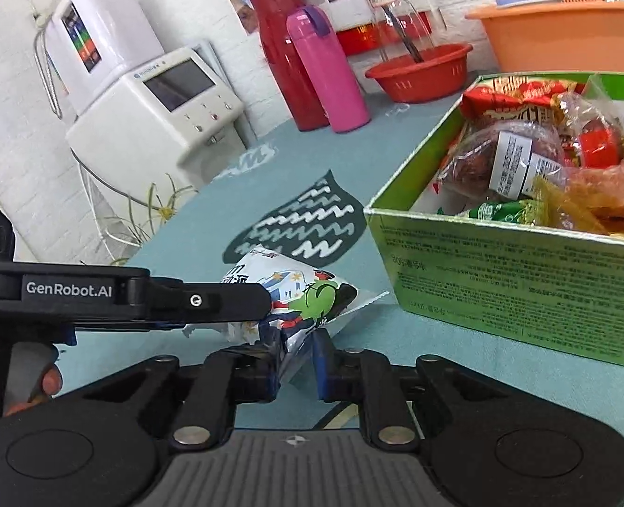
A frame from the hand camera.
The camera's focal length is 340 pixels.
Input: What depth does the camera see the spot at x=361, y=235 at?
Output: approximately 27.2 centimetres
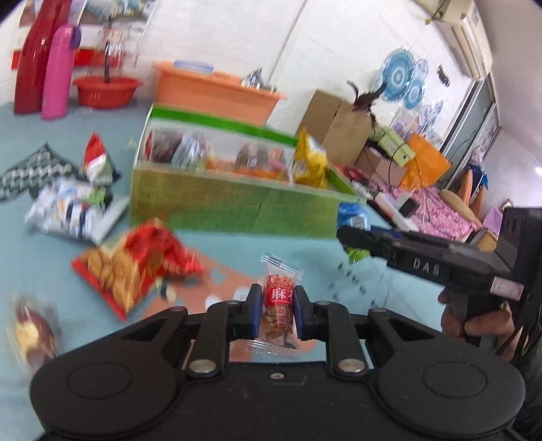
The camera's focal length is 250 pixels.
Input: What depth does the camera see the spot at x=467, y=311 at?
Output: approximately 16.6 centimetres
